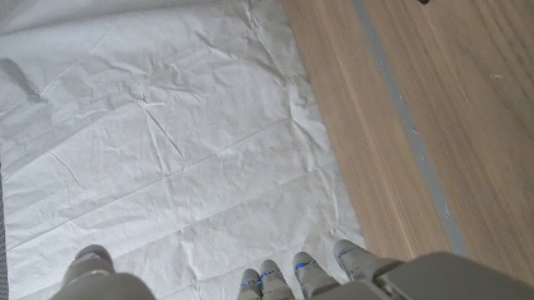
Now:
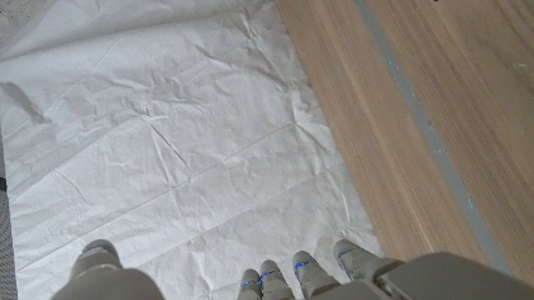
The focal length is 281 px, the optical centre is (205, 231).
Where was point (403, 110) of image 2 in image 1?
[391, 113]
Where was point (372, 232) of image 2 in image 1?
[359, 232]
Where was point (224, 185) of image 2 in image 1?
[217, 177]
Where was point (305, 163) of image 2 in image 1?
[298, 160]
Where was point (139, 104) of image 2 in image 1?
[136, 89]
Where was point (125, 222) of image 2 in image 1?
[117, 208]
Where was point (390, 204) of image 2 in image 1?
[376, 206]
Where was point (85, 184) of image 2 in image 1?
[79, 167]
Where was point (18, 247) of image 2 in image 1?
[9, 226]
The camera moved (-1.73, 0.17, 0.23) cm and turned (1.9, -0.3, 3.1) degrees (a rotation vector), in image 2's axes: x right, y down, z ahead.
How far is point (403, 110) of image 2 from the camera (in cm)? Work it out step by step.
Same point in image 1: (391, 113)
Lens distortion: small, but non-square pixels can throw off triangulation
Estimated depth ≈ 29.6 cm
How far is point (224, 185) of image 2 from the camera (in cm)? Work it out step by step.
Same point in image 1: (217, 177)
Lens distortion: small
Without the rotation = (217, 177) rotated by (-1.9, 0.3, -3.1) degrees = (216, 186)
Shift in x = 216 - 224 = -8 px, too small to triangulate
Estimated depth ≈ 59.9 cm
